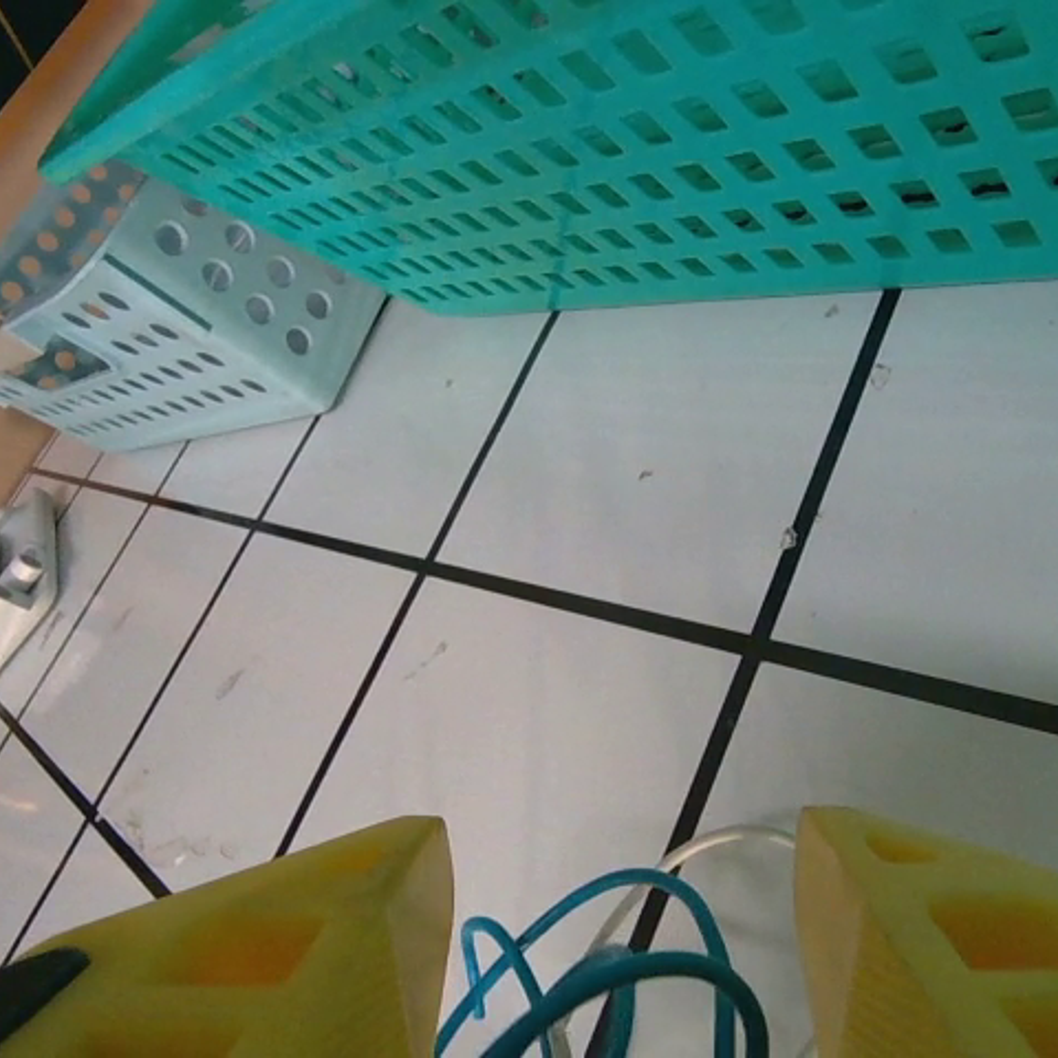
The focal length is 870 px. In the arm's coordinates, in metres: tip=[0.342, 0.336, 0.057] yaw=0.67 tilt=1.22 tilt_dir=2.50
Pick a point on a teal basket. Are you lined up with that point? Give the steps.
Teal basket: pixel (486, 155)
Going straight down, the gripper lands at: (803, 945)
Offset right in the picture ≈ -0.008 m
Offset up in the picture ≈ 0.119 m
Picture right, in the arm's axes = (cos(yaw), sin(yaw)) = (cos(0.67), sin(0.67)) = (0.784, 0.621)
Picture up, in the arm's axes = (-sin(yaw), cos(yaw)) = (-0.621, 0.784)
Move = offset right × picture right + offset up × picture up = -0.008 × (0.784, 0.621) + 0.119 × (-0.621, 0.784) = (-0.080, 0.088) m
Goal = tip + move = (0.342, 0.336) + (-0.080, 0.088) = (0.262, 0.424) m
Distance to move = √((-0.080)² + 0.088²) = 0.119 m
Lined up (within 0.02 m)? 0.119 ≥ 0.02, so no
